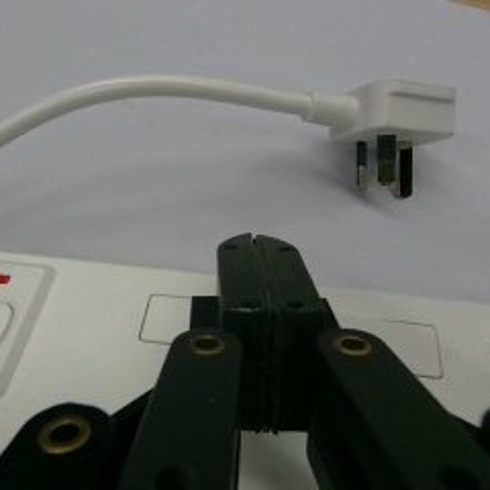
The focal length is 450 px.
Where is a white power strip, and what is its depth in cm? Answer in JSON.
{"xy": [45, 331], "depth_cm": 11.4}
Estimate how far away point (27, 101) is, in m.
0.216
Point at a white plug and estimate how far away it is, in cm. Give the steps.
Position in the image: (407, 109)
Opposite edges: (384, 184), (400, 83)
Apparent span = √((400 - 384)² + (184 - 83)²) = 102 px
Real span ≈ 3.3 cm
Distance = focal length · real span / apparent span = 450 · 3.3 / 102 = 14.6 cm
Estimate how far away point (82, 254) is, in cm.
15.9
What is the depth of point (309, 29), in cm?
24.4
